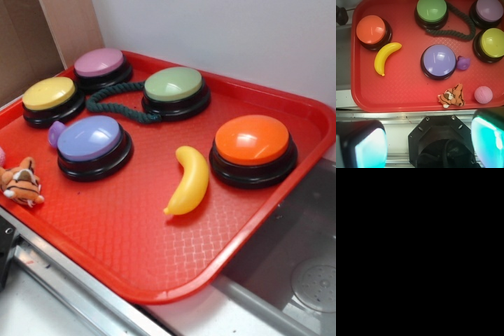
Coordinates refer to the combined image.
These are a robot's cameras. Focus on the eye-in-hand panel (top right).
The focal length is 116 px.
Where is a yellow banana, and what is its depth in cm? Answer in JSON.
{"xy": [386, 56], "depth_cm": 30.5}
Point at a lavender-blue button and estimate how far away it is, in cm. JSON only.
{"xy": [438, 61], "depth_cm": 28.2}
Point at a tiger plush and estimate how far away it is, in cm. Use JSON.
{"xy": [451, 96], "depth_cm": 28.8}
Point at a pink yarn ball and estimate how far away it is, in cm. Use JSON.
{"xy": [483, 95], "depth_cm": 28.4}
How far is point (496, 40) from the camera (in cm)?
28.0
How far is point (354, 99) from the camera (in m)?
0.299
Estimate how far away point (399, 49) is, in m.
0.320
